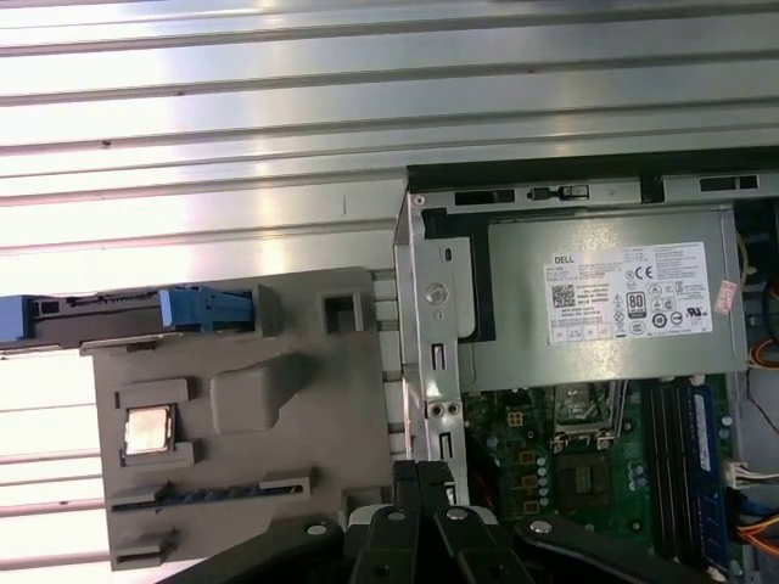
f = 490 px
What's the actual width across the processor chip at 150,425?
1) 0.8 cm 2) 1.6 cm 3) 3.3 cm
3
Please work out how wide the square chip at 582,475 is.
1) 4.0 cm 2) 1.9 cm
1
Camera-to-processor chip at 150,425 range?
1) 68.4 cm 2) 35.5 cm
2
